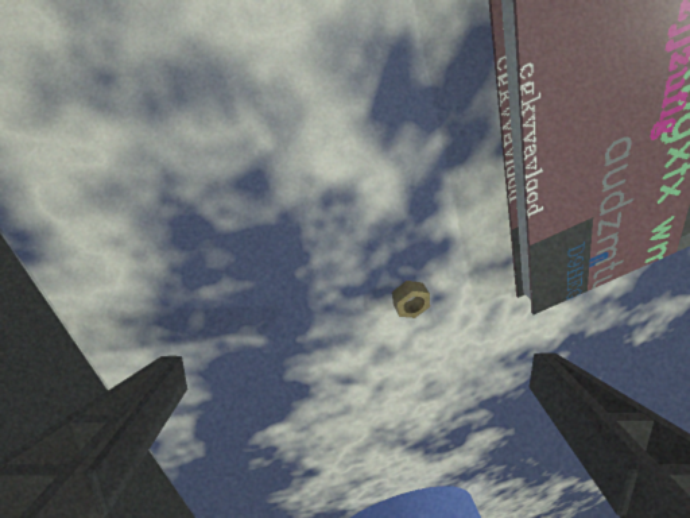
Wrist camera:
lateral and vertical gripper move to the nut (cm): right 1.7; up 0.5
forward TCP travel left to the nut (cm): 2.7
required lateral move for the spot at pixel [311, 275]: left
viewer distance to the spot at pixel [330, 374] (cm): 12.7
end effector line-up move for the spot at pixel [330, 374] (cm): left 0.8; down 2.2
